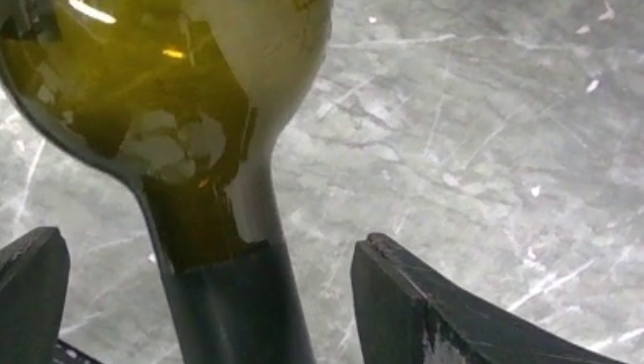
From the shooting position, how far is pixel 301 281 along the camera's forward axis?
0.413 meters

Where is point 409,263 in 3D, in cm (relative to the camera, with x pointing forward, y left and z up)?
(12.0, -1.4, -1.3)

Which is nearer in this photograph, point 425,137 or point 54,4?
point 54,4

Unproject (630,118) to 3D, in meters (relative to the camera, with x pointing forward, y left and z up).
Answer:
(0.420, -0.171, 0.036)

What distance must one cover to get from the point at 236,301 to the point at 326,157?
27.9 centimetres

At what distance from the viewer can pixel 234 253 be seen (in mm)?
131

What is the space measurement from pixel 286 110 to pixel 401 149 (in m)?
0.281

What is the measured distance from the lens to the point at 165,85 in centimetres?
12.0

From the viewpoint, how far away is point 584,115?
41.8 cm

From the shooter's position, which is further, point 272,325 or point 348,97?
point 348,97

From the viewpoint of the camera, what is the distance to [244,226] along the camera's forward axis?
0.432 ft

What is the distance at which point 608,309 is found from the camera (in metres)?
0.429

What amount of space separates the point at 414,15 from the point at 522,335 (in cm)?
33.3

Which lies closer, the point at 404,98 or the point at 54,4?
the point at 54,4

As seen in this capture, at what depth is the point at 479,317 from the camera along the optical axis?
9.8 cm

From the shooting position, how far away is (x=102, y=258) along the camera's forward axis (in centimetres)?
40.2

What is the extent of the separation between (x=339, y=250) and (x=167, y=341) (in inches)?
4.45

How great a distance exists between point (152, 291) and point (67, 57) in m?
0.305

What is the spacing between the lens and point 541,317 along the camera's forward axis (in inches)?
16.76

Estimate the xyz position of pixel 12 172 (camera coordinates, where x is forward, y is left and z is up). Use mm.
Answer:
(394, 180, 5)

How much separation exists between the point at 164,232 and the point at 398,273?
4.5 cm
